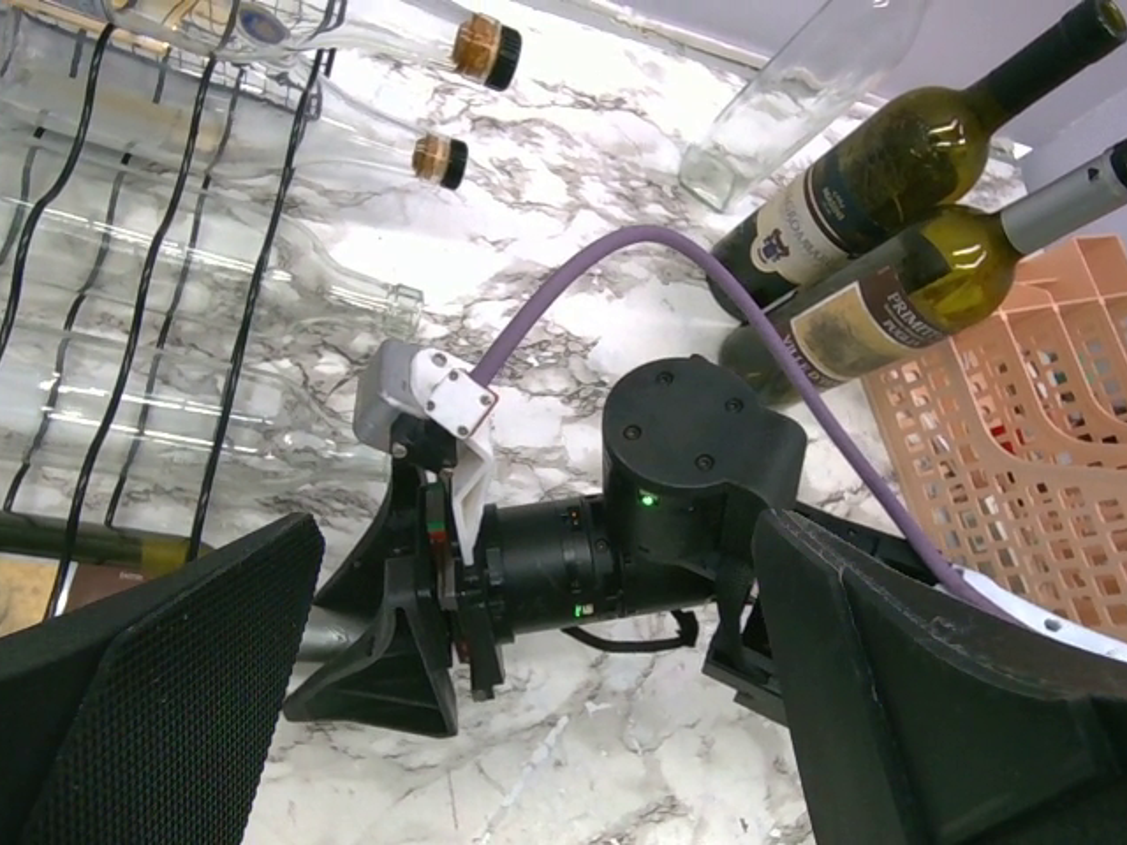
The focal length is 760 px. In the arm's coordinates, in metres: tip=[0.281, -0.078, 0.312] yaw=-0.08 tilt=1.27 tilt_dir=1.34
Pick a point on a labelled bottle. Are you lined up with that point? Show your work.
Labelled bottle: pixel (39, 43)
Where the gripper would land, going straight down: (307, 648)
Error right in the picture ≈ -0.178 m
Error up in the picture ≈ 0.309 m
Picture right, in the arm's axes = (cos(yaw), sin(yaw)) = (cos(-0.08), sin(-0.08)) = (0.997, -0.080)
Picture up, in the arm's axes = (-sin(yaw), cos(yaw)) = (0.080, 0.997)
Move = error right × picture right + error up × picture up = -0.178 × (0.997, -0.080) + 0.309 × (0.080, 0.997) = (-0.153, 0.322) m
New position = tip + move = (0.281, -0.078) + (-0.153, 0.322) = (0.128, 0.244) m
Length of the move = √((-0.153)² + 0.322²) = 0.357 m
Lined up (within 0.02 m)? 0.357 ≥ 0.02, so no
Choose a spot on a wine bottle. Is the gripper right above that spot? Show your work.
Wine bottle: pixel (904, 166)
Where the gripper would land, going straight down: (307, 648)
Error right in the picture ≈ 0.281 m
Error up in the picture ≈ 0.269 m
Picture right, in the arm's axes = (cos(yaw), sin(yaw)) = (cos(-0.08), sin(-0.08)) = (0.997, -0.080)
Picture up, in the arm's axes = (-sin(yaw), cos(yaw)) = (0.080, 0.997)
Move = error right × picture right + error up × picture up = 0.281 × (0.997, -0.080) + 0.269 × (0.080, 0.997) = (0.302, 0.246) m
New position = tip + move = (0.281, -0.078) + (0.302, 0.246) = (0.583, 0.168) m
Length of the move = √(0.302² + 0.246²) = 0.390 m
Lined up (within 0.02 m)? 0.390 ≥ 0.02, so no
